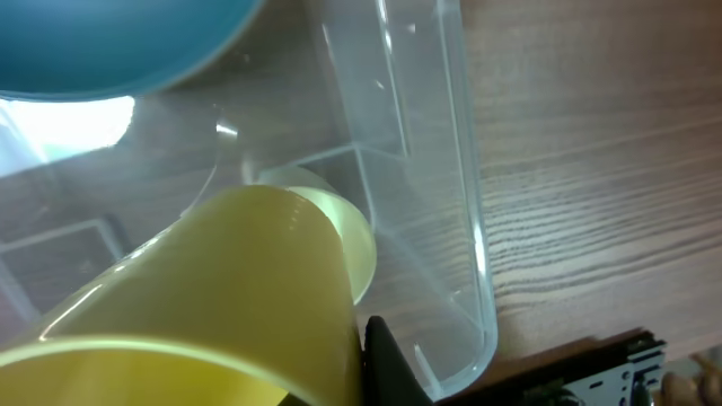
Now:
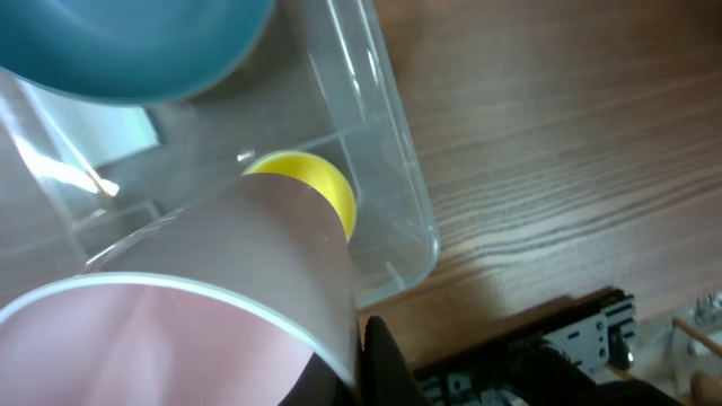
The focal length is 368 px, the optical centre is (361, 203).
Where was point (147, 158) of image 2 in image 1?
[95, 160]
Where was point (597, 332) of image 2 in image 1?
[621, 381]
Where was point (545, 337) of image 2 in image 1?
[565, 387]
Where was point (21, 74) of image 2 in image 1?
out of view
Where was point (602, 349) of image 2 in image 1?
[624, 398]
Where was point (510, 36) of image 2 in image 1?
[583, 31]
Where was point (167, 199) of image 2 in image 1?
[124, 214]
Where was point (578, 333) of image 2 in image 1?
[601, 382]
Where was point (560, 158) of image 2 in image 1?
[613, 186]
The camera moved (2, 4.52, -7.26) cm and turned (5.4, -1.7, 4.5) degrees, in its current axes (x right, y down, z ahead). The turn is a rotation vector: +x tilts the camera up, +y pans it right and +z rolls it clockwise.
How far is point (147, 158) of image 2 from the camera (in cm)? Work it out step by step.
Same point in image 1: (95, 160)
Lens distortion: small
Corrected for the turn = (95, 160) rotated by (-5.4, 1.7, -4.5) degrees = (111, 215)
Parallax in y = 215 − 158 = 57 px
Pixels from centre = 215 − 203 = 12 px
Depth = (focal length × move down − pixels from centre × move ahead) ÷ parallax = (368 × 4.52 − 12 × (-7.26)) ÷ 57 = (1663.36 − (-87.12)) ÷ 57 = 1750.48 ÷ 57 = 30.7 cm
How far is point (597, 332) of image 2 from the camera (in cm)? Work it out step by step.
Same point in image 1: (621, 381)
Lens distortion: small
Corrected for the turn = (621, 381) rotated by (-5.4, 1.7, -4.5) degrees = (667, 407)
Parallax in y = 407 − 332 = 75 px
Pixels from centre = 407 − 203 = 204 px
Depth = (focal length × move down − pixels from centre × move ahead) ÷ parallax = (368 × 4.52 − 204 × (-7.26)) ÷ 75 = (1663.36 − (-1481.04)) ÷ 75 = 3144.4 ÷ 75 = 41.9 cm
